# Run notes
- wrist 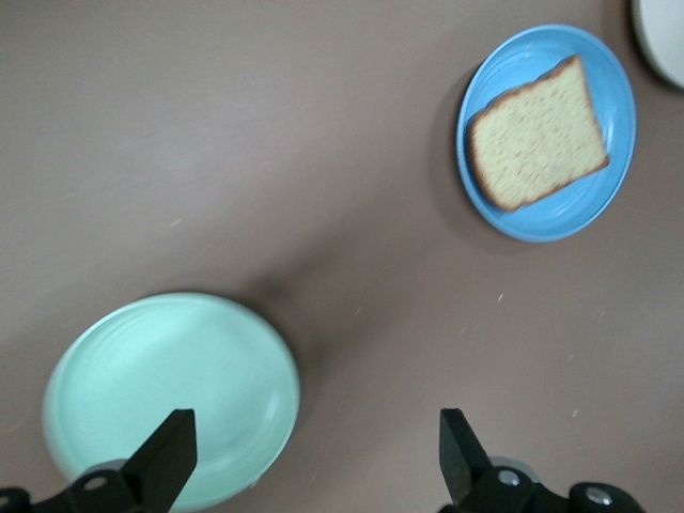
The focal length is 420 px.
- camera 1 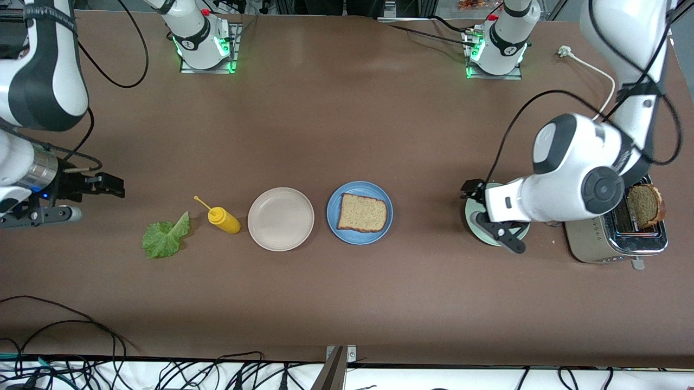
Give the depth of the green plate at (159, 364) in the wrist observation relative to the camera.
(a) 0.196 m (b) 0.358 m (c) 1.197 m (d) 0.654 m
(b) 0.358 m

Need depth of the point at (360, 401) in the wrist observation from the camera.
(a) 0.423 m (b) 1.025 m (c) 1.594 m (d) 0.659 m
(a) 0.423 m

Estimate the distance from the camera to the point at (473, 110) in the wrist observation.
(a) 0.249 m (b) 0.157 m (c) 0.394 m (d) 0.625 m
(c) 0.394 m

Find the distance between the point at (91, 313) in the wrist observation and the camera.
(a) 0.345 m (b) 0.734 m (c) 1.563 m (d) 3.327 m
(a) 0.345 m

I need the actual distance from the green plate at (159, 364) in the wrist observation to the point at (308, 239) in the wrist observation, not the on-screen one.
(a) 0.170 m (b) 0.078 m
(a) 0.170 m

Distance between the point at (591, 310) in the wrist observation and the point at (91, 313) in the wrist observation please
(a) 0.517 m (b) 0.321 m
(a) 0.517 m

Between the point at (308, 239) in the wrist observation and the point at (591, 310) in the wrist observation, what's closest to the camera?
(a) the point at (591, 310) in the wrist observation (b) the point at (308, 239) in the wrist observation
(b) the point at (308, 239) in the wrist observation

